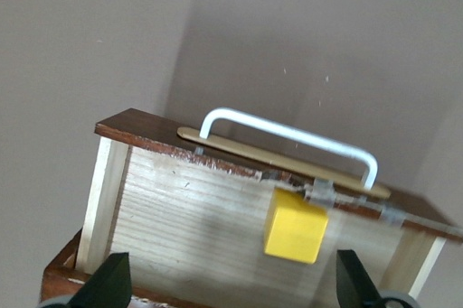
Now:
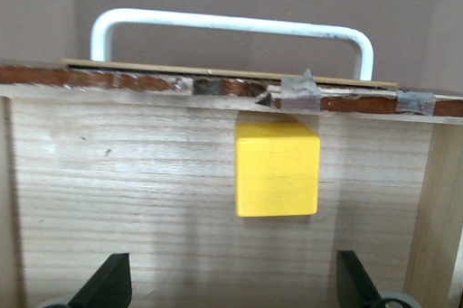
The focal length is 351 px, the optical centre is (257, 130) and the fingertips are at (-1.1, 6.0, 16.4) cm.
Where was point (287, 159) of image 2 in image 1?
[304, 226]
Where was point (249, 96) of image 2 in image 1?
[291, 184]
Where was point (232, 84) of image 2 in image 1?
[283, 175]
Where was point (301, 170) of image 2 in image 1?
[312, 235]
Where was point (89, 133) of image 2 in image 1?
[178, 169]
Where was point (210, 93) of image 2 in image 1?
[269, 178]
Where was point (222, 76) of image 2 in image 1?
[278, 167]
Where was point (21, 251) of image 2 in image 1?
[113, 232]
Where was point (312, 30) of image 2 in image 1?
[341, 150]
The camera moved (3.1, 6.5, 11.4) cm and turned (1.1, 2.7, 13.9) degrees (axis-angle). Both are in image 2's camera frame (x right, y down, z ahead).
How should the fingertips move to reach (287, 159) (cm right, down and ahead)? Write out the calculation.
In image 1: (304, 226)
Lens distortion: small
Without the rotation = (304, 226) rotated by (-1.1, -2.7, -13.9) degrees = (310, 220)
Parallax in y = 220 - 159 = 61 px
Pixels from centre = 220 - 130 = 90 px
Depth = (focal length * move down - pixels from centre * move ahead) / parallax = (351 * 6.5 - 90 * 11.4) / 61 = (2281.5 - 1026) / 61 = 1255.5 / 61 = 20.6 cm
Right of the camera = (x - centre x) * depth / focal length = (287 - 257) * 20.6 / 351 = 1.8 cm
Down from the camera = (y - centre y) * depth / focal length = (159 - 130) * 20.6 / 351 = 1.7 cm
From the fingertips = (right, down, depth) - fingertips = (1.8, 1.7, 20.6) - (-1.1, 6.0, 16.4) = (2.9, -4.3, 4.2) cm
Between the fingers? no
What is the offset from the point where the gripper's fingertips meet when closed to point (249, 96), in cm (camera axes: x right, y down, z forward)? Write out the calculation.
In image 1: (291, 184)
Lens distortion: small
Without the rotation = (291, 184) rotated by (-1.1, -2.7, -13.9) degrees = (287, 183)
Parallax in y = 183 - 96 = 87 px
Pixels from centre = 183 - 130 = 53 px
Depth = (focal length * move down - pixels from centre * move ahead) / parallax = (351 * 6.5 - 53 * 11.4) / 87 = (2281.5 - 604.2) / 87 = 1677.3 / 87 = 19.3 cm
Right of the camera = (x - centre x) * depth / focal length = (249 - 257) * 19.3 / 351 = -0.4 cm
Down from the camera = (y - centre y) * depth / focal length = (96 - 130) * 19.3 / 351 = -1.9 cm
From the fingertips = (right, down, depth) - fingertips = (-0.4, -1.9, 19.3) - (-1.1, 6.0, 16.4) = (0.7, -7.9, 2.9) cm
Between the fingers? no
